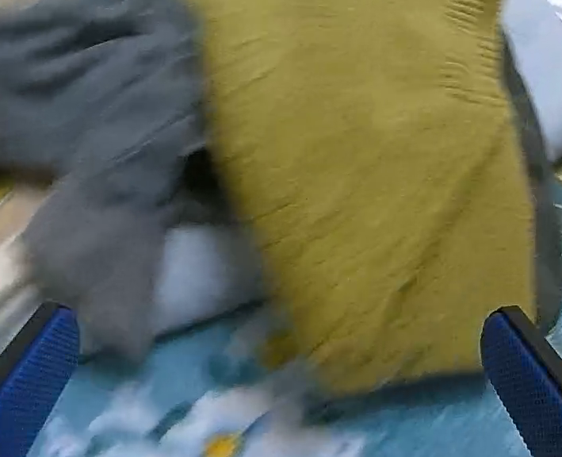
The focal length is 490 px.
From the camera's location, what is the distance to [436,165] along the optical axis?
0.753 feet

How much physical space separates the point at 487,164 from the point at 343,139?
80 millimetres

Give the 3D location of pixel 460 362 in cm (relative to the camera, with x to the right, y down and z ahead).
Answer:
(9.4, 7.3, 24.2)

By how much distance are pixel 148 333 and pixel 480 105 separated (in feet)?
0.73

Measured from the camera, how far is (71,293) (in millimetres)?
243

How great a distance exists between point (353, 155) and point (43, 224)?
16.9cm

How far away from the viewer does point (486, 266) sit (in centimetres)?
23.7

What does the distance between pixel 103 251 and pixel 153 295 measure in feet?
0.12

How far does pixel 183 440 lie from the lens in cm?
25.9

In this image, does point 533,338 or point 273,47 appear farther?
point 273,47

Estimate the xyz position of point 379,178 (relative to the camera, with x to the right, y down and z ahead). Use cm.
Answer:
(4.7, -2.3, 22.7)

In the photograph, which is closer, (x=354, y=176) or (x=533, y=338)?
(x=533, y=338)

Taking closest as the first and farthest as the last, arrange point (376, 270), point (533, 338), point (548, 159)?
point (533, 338)
point (376, 270)
point (548, 159)

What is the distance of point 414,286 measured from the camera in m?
0.23

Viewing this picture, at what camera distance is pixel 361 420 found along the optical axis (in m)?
0.26

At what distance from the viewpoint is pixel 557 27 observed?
1.298 feet

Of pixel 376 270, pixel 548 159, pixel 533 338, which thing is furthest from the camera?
pixel 548 159

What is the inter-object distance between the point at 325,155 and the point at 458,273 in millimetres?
89

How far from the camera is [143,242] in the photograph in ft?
0.85

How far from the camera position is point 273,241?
0.23 m

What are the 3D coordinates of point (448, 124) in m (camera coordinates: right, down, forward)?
(0.086, -0.051, 0.236)

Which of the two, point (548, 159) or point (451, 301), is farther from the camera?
point (548, 159)

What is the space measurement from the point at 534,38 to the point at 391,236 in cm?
30.0
